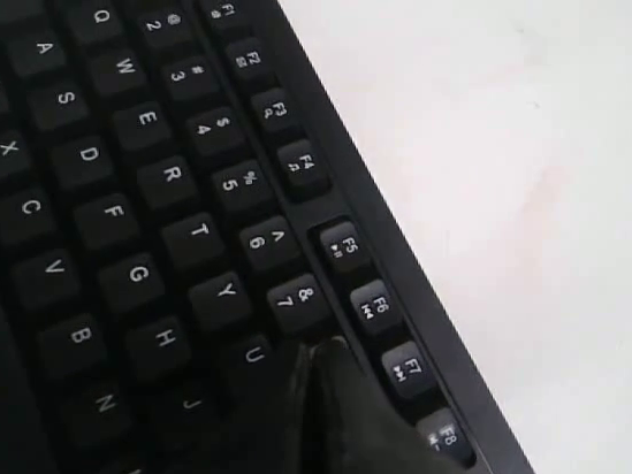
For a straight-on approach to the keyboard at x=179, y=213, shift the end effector 0.04 m to the left and 0.03 m up.
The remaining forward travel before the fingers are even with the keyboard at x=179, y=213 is 0.05 m.
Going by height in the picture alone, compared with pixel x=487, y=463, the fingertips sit higher.
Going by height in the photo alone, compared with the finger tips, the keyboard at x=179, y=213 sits higher.
